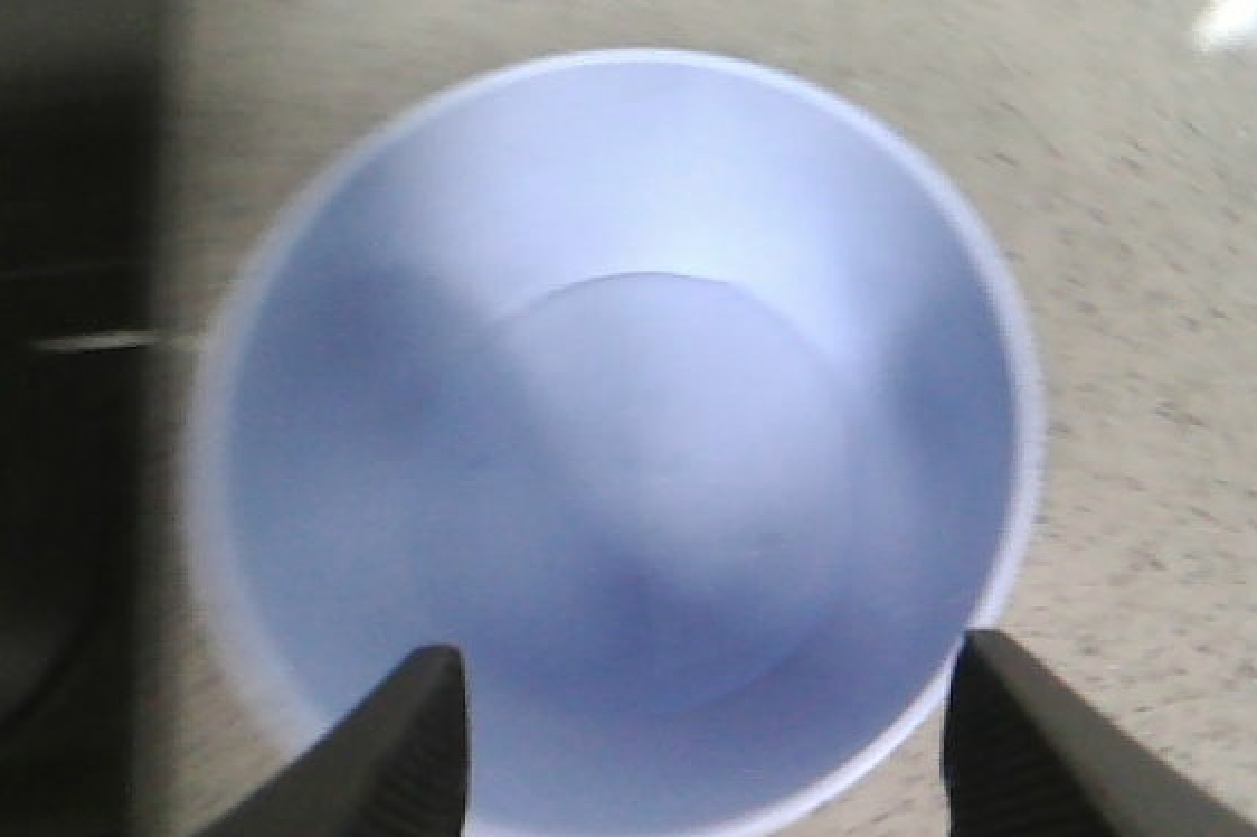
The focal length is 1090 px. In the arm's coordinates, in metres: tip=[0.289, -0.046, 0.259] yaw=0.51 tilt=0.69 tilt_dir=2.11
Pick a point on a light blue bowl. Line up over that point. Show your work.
Light blue bowl: at (622, 386)
Where the gripper would land: (740, 759)
Gap right in the image ~ -0.025 m
Gap up in the image ~ 0.088 m
Image right, in the arm's axes = (cos(yaw), sin(yaw)) = (cos(0.51), sin(0.51)) = (0.873, 0.488)
Image up, in the arm's axes = (-sin(yaw), cos(yaw)) = (-0.488, 0.873)
Move = gap right * image right + gap up * image up = -0.025 * (0.873, 0.488) + 0.088 * (-0.488, 0.873) = (-0.065, 0.065) m
Goal = tip + move = (0.289, -0.046) + (-0.065, 0.065) = (0.224, 0.019) m
Distance to move = sqrt((-0.065)**2 + 0.065**2) = 0.092 m
Lined up before moving (within 0.02 m)? 0.092 >= 0.02, so no
